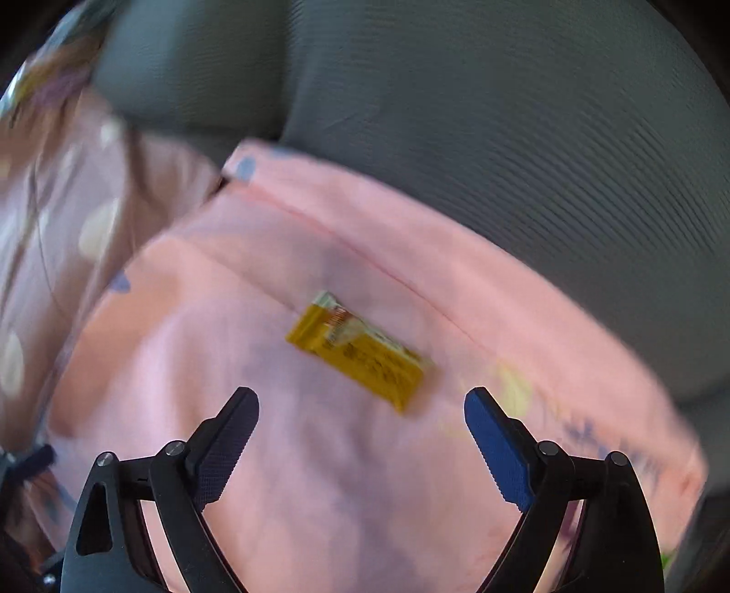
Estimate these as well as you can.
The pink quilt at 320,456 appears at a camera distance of 16cm.
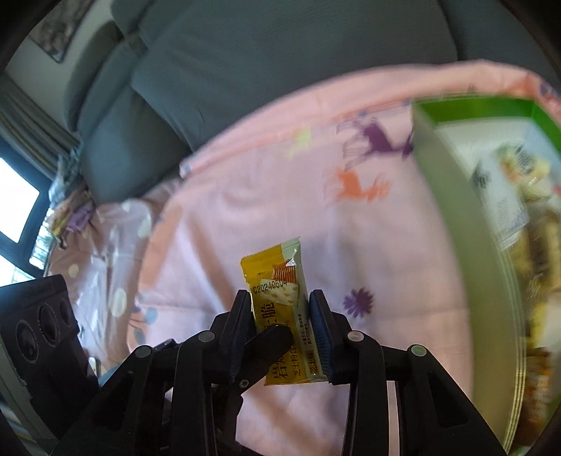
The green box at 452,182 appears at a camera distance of 11cm.
